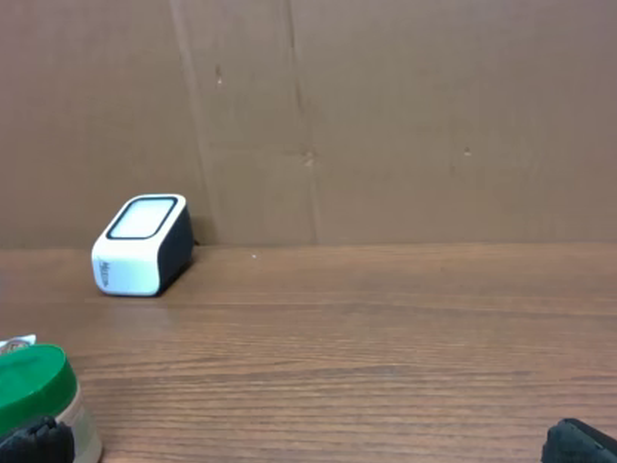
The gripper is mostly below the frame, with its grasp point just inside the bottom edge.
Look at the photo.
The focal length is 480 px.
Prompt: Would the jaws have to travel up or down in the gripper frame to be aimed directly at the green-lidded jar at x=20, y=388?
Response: It's down.

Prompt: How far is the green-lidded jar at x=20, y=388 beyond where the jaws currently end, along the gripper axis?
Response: 16.3cm forward.

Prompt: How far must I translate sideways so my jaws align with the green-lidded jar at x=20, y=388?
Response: 18.4cm to the left, roughly.

